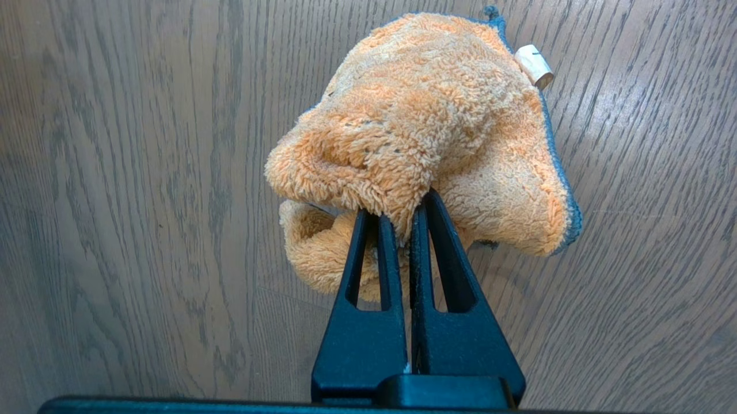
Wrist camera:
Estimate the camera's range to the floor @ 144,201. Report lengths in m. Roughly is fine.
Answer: 0.35 m
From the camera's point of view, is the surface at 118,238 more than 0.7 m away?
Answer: nope
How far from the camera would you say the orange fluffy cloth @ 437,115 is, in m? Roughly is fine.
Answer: 0.11 m
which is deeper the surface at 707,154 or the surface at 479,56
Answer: the surface at 707,154
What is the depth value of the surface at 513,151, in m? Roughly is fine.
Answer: 0.13 m
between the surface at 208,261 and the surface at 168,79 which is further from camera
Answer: the surface at 208,261
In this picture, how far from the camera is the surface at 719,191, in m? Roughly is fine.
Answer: 0.21 m
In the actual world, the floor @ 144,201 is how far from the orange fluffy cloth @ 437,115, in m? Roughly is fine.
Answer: 0.34 m
